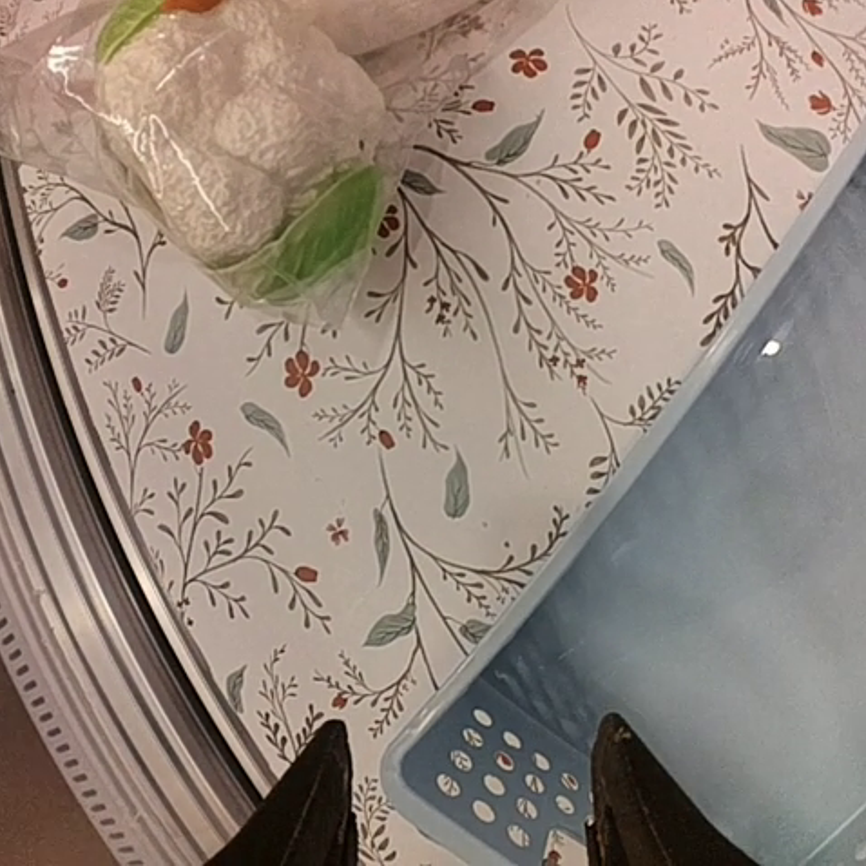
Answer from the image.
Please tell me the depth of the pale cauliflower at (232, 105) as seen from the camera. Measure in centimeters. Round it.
Approximately 15 cm

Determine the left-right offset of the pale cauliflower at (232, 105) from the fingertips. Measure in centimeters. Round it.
Left 7 cm

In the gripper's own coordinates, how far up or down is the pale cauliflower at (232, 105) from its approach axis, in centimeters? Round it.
Up 11 cm

